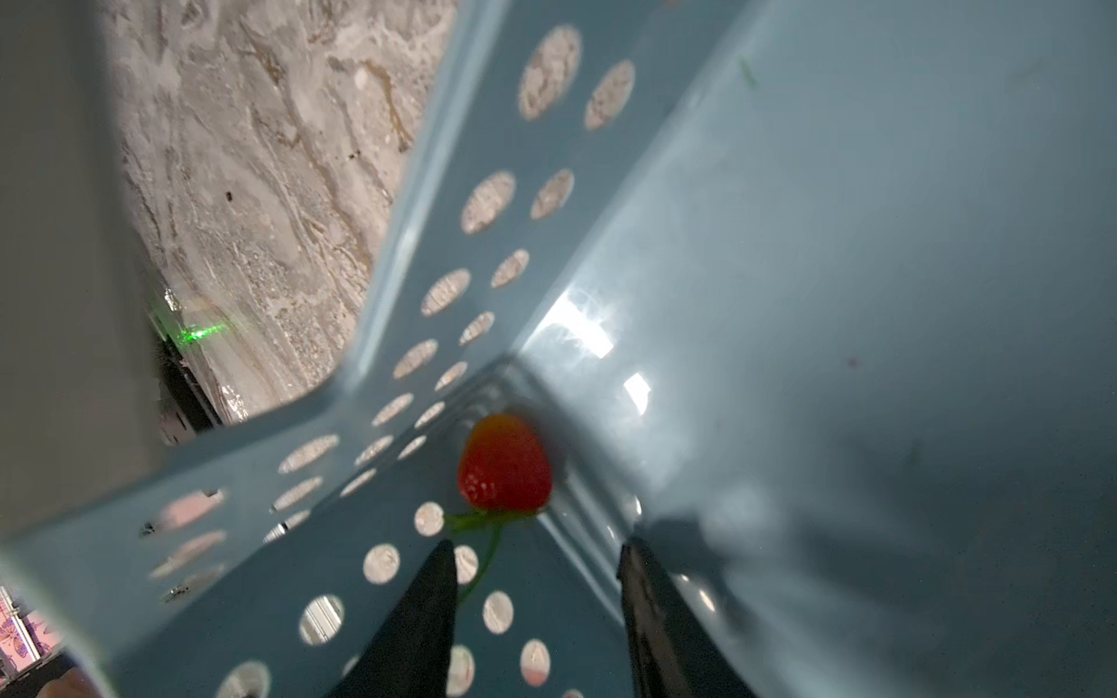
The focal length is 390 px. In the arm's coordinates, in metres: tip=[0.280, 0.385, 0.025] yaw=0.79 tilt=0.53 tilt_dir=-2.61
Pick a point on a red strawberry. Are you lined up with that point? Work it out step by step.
Red strawberry: at (505, 466)
Where the gripper would land: (577, 518)
Gap right in the picture: about -0.013 m
Gap up in the picture: about 0.021 m
Picture right, in the arm's axes = (cos(yaw), sin(yaw)) = (cos(0.79), sin(0.79)) = (0.704, 0.710)
Picture up, in the arm's axes = (-sin(yaw), cos(yaw)) = (-0.710, 0.704)
Move = gap right * picture right + gap up * picture up = -0.013 * (0.704, 0.710) + 0.021 * (-0.710, 0.704) = (-0.024, 0.006) m
Goal = tip + move = (0.280, 0.385) + (-0.024, 0.006) = (0.256, 0.391) m
Length of the move = sqrt((-0.024)^2 + 0.006^2) = 0.025 m
Lined up (within 0.02 m)? 0.025 >= 0.02, so no
